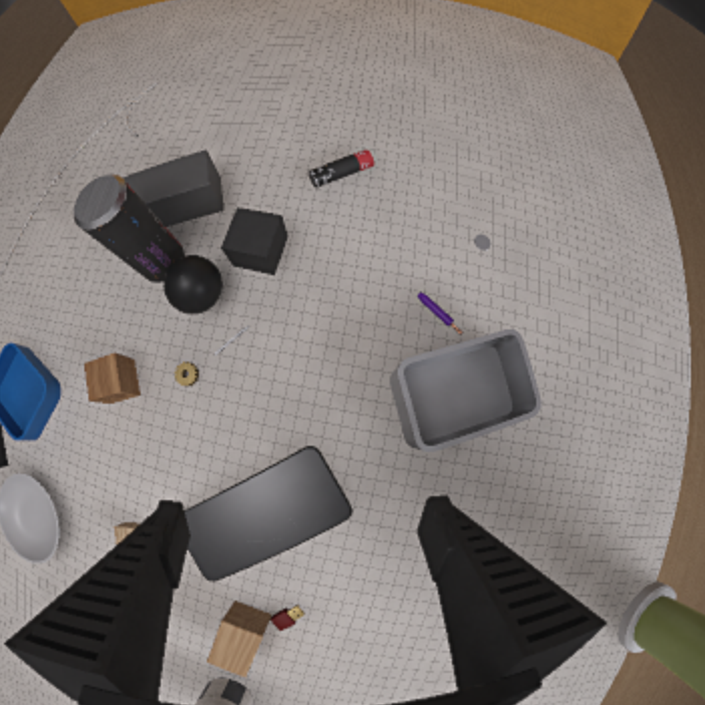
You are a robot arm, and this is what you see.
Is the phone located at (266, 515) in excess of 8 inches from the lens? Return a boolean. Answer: True
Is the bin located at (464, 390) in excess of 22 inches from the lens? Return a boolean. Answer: False
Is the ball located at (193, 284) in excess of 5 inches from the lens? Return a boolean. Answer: True
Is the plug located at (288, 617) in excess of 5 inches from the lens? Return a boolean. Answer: True
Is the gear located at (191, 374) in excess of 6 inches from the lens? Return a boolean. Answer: True
